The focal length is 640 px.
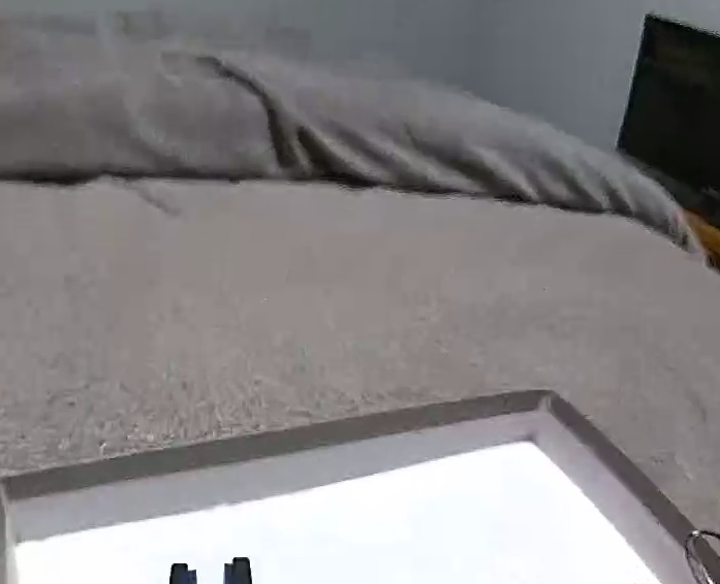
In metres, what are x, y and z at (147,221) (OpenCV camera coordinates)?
(-0.187, -0.068, 0.550)

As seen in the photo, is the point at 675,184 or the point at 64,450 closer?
the point at 64,450

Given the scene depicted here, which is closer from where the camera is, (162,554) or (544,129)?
(162,554)

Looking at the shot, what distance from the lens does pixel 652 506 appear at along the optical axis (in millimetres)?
291

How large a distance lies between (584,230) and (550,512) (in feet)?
1.963

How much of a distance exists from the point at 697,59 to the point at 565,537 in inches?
65.88

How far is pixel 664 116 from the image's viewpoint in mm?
1634

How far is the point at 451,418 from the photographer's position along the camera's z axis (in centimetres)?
32.2

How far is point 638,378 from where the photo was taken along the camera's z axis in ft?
1.586

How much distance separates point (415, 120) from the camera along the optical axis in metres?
0.811

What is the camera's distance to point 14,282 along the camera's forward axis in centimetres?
40.8

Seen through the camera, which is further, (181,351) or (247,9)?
(247,9)

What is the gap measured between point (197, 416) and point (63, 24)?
984 millimetres

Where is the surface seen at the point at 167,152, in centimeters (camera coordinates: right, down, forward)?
(-19.9, -15.7, 65.9)

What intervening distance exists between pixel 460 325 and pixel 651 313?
0.901ft

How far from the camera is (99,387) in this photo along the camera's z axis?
1.063 feet

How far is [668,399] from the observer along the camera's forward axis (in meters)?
0.464

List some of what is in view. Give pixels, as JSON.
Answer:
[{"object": "thin silver bangle", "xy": [700, 566]}]
